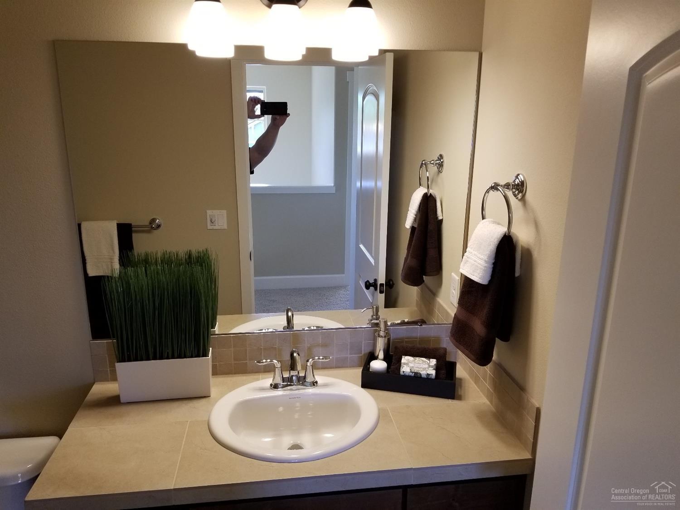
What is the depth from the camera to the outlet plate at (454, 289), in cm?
193.8
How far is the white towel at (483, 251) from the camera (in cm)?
143.9
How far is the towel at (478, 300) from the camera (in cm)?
149.6
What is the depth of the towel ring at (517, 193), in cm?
141.9
